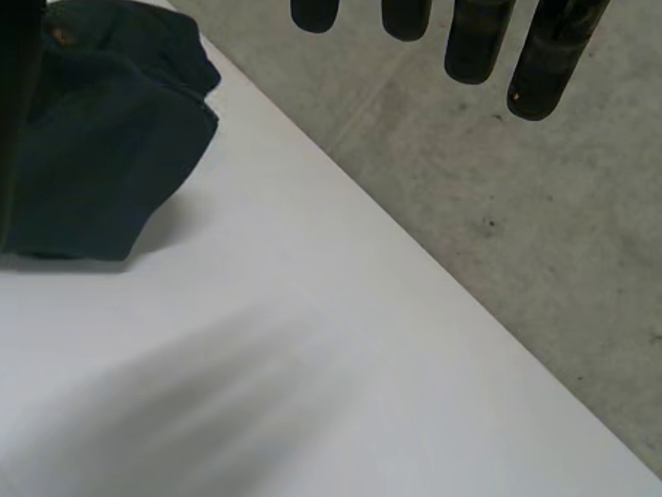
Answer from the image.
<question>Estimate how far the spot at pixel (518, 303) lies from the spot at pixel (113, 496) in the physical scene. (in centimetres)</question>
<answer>52.6</answer>
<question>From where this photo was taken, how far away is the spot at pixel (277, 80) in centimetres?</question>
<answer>74.9</answer>
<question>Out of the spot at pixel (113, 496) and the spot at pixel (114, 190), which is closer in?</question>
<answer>spot at pixel (113, 496)</answer>
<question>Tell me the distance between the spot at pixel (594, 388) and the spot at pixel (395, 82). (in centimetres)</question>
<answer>41.2</answer>
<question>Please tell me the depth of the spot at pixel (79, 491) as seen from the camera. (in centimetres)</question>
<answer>23.6</answer>
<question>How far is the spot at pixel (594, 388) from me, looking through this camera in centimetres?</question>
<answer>65.3</answer>
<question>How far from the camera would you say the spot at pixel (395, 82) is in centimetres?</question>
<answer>68.1</answer>
